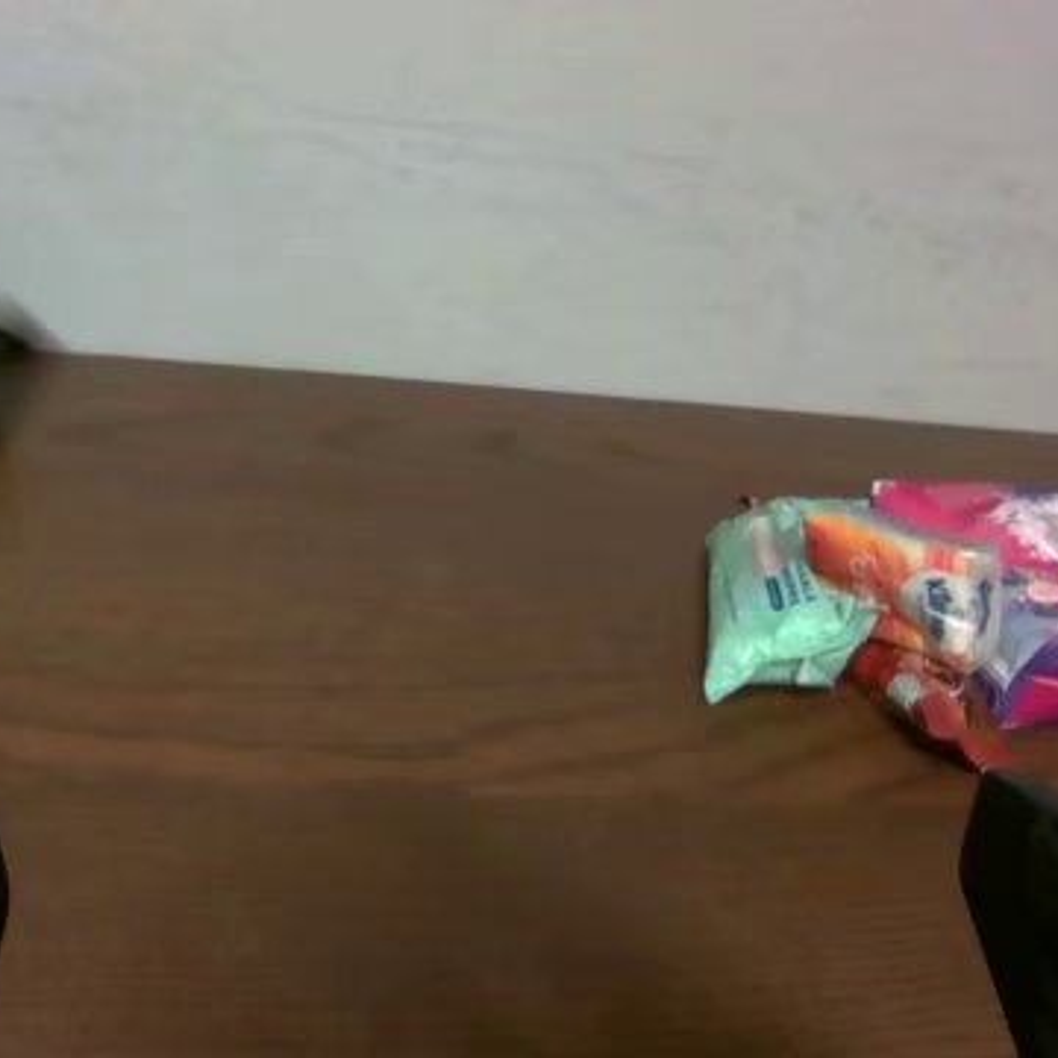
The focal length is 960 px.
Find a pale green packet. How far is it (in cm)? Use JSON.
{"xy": [794, 627], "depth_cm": 37.9}
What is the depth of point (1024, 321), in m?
0.633
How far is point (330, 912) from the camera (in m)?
0.279
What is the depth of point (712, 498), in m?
0.529
